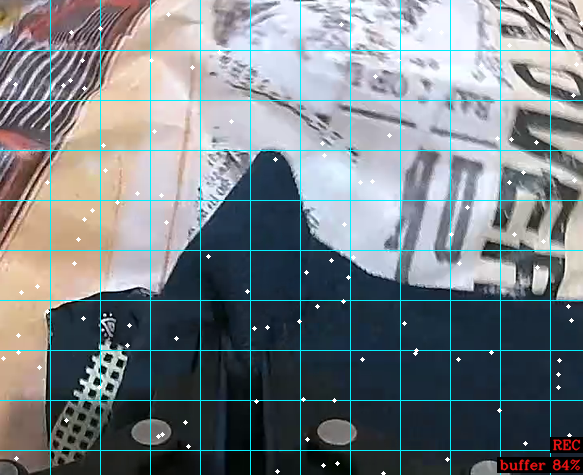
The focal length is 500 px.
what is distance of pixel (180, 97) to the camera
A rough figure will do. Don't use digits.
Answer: Nineteen centimetres
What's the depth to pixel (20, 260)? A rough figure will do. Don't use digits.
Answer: Sixteen centimetres
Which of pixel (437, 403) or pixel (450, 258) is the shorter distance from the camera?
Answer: Pixel (437, 403)
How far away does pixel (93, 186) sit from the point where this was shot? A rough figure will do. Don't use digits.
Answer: Eighteen centimetres
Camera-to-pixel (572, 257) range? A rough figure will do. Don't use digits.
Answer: Twenty centimetres
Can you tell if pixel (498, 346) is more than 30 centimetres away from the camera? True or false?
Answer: False
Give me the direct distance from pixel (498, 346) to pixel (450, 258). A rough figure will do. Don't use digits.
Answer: Five centimetres
